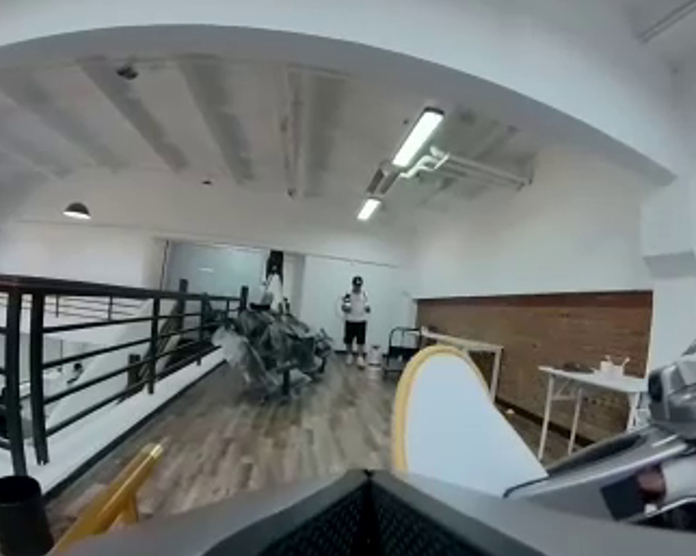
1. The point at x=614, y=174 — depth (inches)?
Close to 90.8 inches.
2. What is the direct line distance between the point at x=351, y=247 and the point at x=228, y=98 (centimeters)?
I get 318.0 centimeters.
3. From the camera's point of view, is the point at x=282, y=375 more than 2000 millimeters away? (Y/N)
Y.
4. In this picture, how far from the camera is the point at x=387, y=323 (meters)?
5.881 meters, roughly.
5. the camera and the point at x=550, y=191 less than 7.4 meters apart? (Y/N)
Y.
